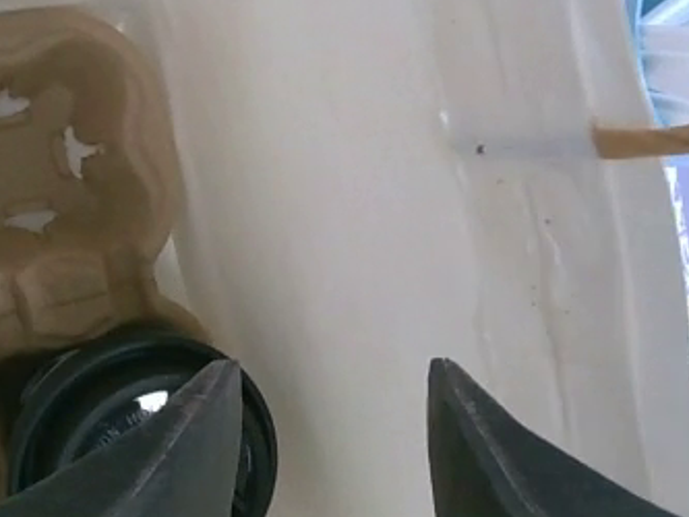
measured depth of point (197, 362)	26.8 cm
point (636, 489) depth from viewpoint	20.0 cm
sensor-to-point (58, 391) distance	25.0 cm
